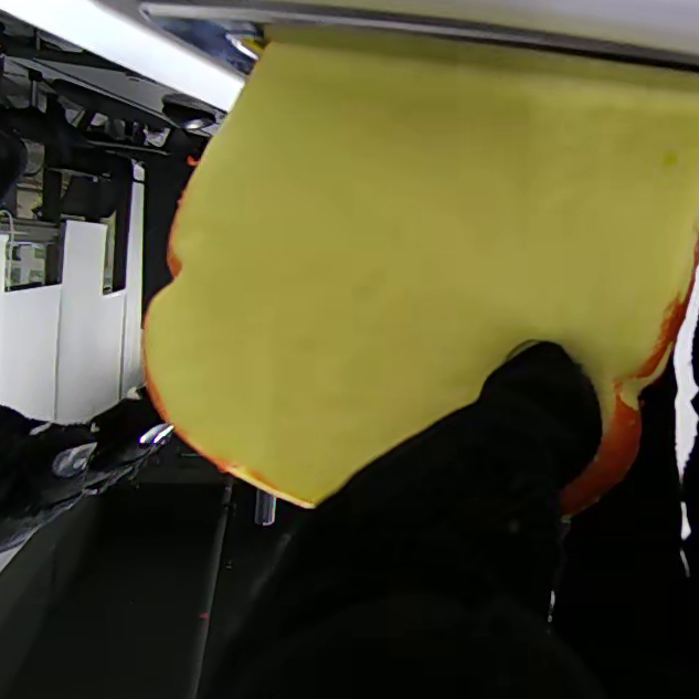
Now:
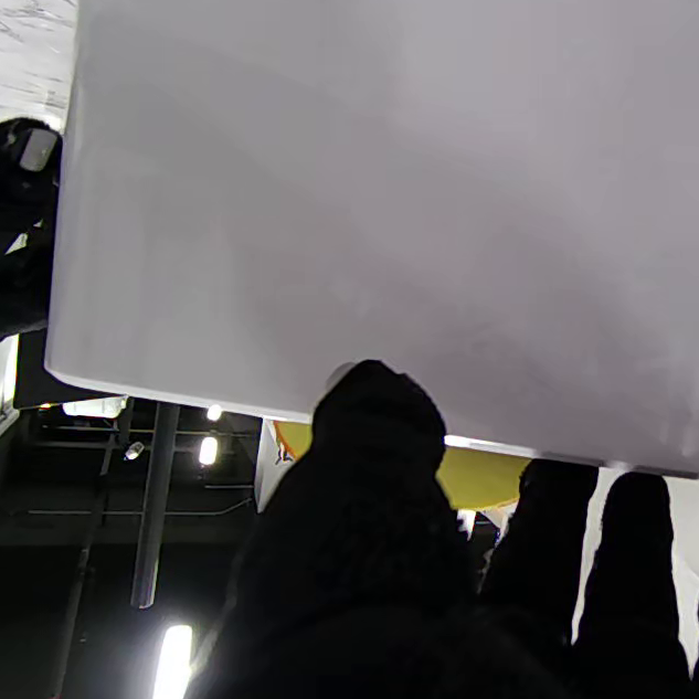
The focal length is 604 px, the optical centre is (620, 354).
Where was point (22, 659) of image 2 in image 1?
[181, 579]
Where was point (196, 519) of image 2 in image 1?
hidden
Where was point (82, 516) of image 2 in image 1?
hidden
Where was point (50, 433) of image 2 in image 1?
hidden
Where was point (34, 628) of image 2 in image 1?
[190, 553]
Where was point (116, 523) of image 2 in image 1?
hidden
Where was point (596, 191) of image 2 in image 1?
out of view
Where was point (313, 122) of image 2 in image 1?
out of view
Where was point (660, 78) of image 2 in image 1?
out of view
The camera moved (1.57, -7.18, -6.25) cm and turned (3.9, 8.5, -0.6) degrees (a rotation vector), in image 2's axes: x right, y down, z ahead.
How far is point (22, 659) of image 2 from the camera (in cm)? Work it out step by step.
Same point in image 1: (181, 579)
Lens distortion: too large to triangulate
Depth ≈ 382.9 cm
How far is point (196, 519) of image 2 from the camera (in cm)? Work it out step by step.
Same point in image 1: hidden, so can't triangulate
Depth ≈ 514.8 cm
